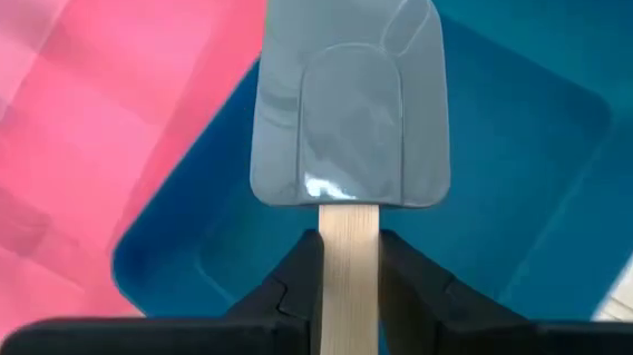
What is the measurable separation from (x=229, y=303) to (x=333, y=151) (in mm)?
157

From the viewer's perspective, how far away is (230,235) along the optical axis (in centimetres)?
23.3

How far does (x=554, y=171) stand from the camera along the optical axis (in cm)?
21.5

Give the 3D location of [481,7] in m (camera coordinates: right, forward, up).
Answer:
(0.102, 0.221, 0.105)

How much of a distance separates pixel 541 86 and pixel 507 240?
10.0 centimetres

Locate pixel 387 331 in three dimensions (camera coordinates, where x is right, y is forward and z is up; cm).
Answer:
(1.7, 8.8, -3.8)

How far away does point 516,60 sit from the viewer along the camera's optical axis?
23.1 cm

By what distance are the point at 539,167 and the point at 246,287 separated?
19.5 cm

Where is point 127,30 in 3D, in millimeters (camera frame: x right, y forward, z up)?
(-146, 279, 113)

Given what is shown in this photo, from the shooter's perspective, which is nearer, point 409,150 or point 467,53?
point 409,150

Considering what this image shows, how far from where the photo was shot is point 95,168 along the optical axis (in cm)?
25.9

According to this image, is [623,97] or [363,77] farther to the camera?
[623,97]

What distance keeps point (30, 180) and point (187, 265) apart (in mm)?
147

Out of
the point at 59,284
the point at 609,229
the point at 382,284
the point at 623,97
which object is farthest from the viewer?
the point at 59,284

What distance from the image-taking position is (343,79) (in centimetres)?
10.8

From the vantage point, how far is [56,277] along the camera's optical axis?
0.805ft

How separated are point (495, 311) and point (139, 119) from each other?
265mm

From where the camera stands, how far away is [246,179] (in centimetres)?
23.4

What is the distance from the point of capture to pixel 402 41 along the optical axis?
4.36 inches

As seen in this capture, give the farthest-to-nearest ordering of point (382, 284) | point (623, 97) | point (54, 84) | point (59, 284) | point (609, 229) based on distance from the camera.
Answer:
point (54, 84) > point (59, 284) > point (623, 97) > point (609, 229) > point (382, 284)

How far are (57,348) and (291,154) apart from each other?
78mm

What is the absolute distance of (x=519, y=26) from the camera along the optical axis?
217 mm

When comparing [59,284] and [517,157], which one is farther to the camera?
[59,284]
